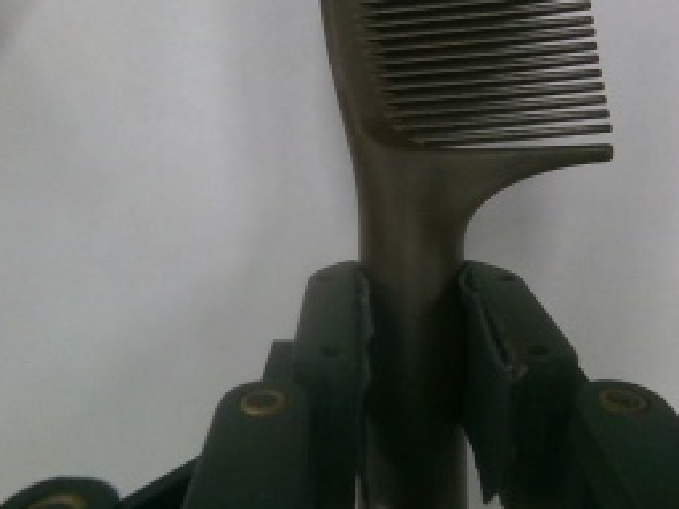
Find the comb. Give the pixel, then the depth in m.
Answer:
(468, 49), 0.092 m

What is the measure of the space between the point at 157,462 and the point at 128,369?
0.068 feet

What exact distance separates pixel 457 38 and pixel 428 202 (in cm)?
2.8

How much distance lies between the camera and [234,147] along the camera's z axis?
0.139 meters

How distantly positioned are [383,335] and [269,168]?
6.4 centimetres

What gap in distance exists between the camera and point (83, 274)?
128mm

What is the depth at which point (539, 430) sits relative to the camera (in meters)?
0.070

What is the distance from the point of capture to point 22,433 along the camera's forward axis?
119 mm

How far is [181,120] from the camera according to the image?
14.0 centimetres

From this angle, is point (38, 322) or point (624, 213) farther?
point (624, 213)

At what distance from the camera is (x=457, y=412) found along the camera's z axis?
0.285ft

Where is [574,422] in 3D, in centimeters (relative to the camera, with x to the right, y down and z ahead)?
(2.7, 2.0, 6.6)

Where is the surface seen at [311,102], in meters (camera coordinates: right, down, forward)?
(-0.007, -0.038, 0.144)

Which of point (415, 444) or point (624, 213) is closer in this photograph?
point (415, 444)

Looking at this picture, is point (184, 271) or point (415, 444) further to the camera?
point (184, 271)

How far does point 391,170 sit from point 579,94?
0.114 ft

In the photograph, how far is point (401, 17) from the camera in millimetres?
94

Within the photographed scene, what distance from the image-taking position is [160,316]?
12.8cm
